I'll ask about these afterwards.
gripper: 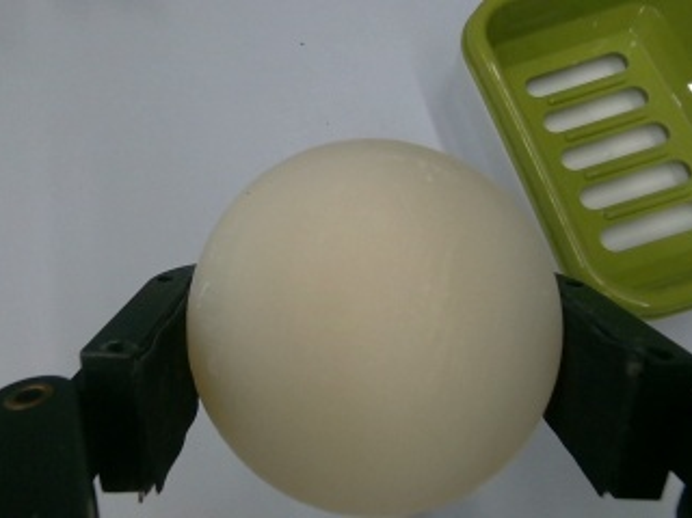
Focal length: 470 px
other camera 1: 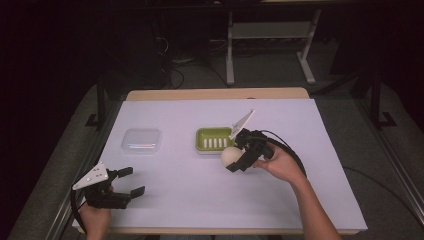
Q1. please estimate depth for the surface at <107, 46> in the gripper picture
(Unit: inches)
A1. 9.3 in.

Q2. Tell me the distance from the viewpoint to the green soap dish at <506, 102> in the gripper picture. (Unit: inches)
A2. 6.7 in.

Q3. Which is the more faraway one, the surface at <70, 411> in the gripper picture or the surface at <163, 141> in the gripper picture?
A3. The surface at <163, 141> in the gripper picture.

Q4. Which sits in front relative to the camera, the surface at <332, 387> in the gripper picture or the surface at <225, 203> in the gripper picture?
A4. The surface at <332, 387> in the gripper picture.

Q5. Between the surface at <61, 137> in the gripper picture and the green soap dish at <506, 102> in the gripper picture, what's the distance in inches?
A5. 8.0 in.

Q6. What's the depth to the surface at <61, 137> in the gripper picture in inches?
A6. 8.7 in.

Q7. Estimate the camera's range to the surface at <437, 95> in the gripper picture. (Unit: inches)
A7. 8.4 in.

